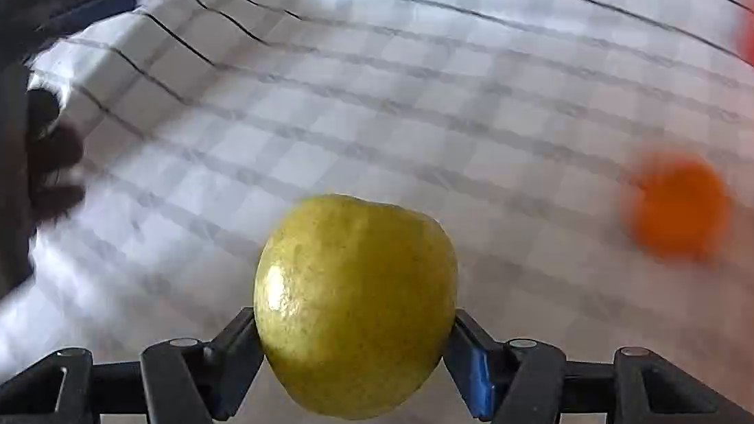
Assuming they are the same real size, which would fill less of this camera's frame, the orange fruit at (678, 208) or the yellow-green apple?
A) the yellow-green apple
B) the orange fruit

B

If a cloth were dragged sideways across the view toward the right, which would be the final one it met, the orange fruit at (678, 208) or the yellow-green apple?
A) the yellow-green apple
B) the orange fruit

B

Reading the photo as a north-up map, which of the orange fruit at (678, 208) or the yellow-green apple would you reach first when walking in from its northern edge?
A) the orange fruit
B) the yellow-green apple

A

If the image were rotated 90 degrees clockwise, would the orange fruit at (678, 208) be above or below the yellow-green apple?
A) above
B) below

B

